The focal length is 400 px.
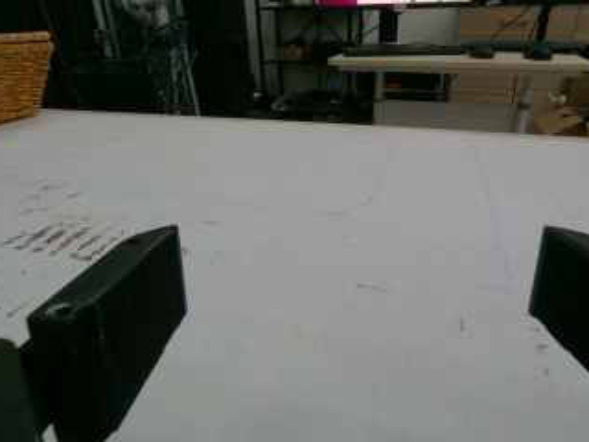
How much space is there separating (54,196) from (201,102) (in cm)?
234.2

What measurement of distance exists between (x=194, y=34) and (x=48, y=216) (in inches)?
91.54

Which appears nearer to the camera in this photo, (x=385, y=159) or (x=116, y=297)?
(x=116, y=297)

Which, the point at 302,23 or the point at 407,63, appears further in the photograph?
the point at 302,23

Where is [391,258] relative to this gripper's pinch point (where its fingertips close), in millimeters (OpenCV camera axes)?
(32, 12, 83)

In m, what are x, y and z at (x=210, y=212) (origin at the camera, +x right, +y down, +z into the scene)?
(-0.051, -0.005, 0.250)

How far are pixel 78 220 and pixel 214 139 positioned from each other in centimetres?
17.4

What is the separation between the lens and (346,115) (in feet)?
9.116

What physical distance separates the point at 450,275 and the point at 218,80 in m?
2.415

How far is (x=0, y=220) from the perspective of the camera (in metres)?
0.253

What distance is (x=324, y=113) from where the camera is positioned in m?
2.857

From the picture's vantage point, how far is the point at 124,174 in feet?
1.039

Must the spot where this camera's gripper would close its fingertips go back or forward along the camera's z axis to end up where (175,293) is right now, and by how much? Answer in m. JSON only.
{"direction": "back", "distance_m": 0.020}

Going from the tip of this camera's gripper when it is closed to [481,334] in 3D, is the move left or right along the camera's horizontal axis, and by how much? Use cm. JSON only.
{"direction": "right", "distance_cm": 5.4}

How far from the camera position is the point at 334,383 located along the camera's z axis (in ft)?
0.432

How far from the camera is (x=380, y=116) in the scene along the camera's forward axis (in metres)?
1.757

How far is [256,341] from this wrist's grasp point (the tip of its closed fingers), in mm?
63

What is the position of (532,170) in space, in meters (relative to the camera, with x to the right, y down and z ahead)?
(0.180, -0.038, 0.289)

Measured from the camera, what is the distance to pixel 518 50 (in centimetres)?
135.2

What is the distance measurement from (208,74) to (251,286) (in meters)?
2.421

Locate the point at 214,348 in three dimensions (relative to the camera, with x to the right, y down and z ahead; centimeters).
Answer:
(-2.9, 4.7, 14.9)

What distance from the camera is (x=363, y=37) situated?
2.965m

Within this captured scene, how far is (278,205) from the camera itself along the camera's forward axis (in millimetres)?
255

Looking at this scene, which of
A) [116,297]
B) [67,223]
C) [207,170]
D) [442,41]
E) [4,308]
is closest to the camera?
[116,297]

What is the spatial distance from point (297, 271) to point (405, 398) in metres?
0.080

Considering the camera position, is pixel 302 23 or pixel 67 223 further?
pixel 302 23

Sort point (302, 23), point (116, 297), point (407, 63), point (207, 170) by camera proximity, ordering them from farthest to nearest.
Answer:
point (302, 23) → point (407, 63) → point (207, 170) → point (116, 297)
